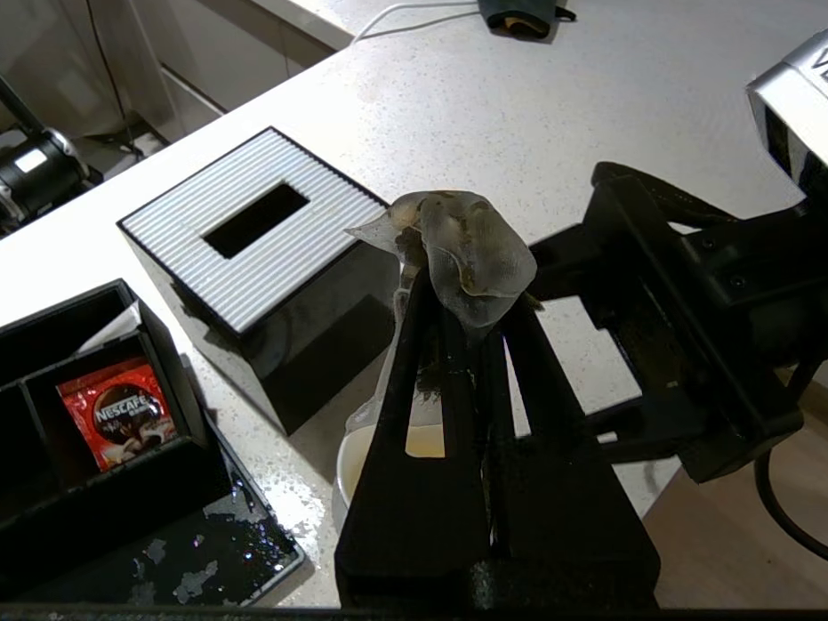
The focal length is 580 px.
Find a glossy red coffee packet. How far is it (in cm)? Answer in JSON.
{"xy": [112, 399], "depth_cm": 39.4}
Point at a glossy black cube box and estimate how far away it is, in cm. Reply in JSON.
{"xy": [274, 286], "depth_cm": 34.9}
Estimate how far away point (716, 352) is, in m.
0.179
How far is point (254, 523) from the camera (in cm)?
40.5
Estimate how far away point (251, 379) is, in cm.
38.3
